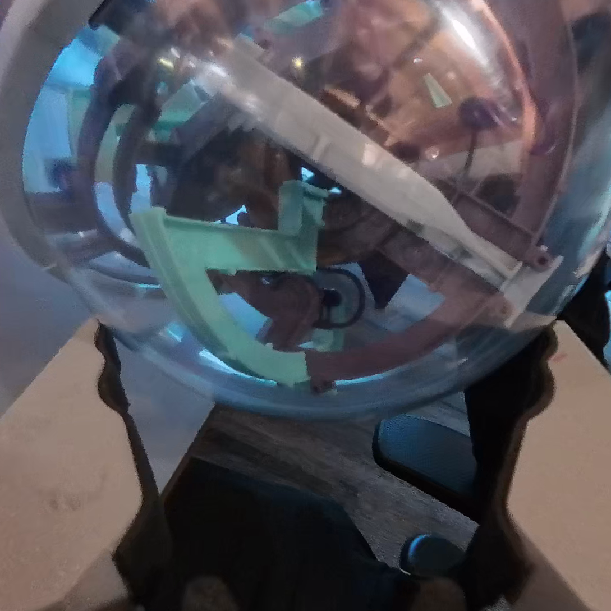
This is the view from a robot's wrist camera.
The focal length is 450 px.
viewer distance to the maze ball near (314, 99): 75 mm
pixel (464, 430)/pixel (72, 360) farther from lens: pixel (464, 430)
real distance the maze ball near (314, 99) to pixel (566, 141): 49 mm
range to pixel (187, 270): 91 mm
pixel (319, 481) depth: 1219 mm
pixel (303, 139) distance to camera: 76 mm
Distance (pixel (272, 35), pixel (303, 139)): 16 mm
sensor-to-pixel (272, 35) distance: 75 mm
